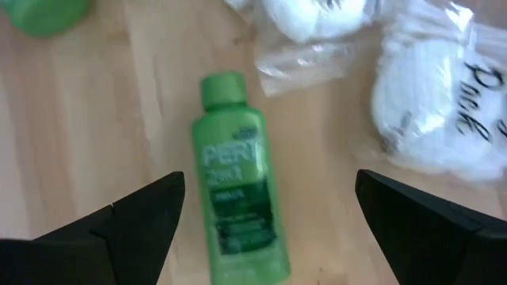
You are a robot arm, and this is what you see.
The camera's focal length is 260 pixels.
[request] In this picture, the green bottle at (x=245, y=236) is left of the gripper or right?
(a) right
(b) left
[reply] b
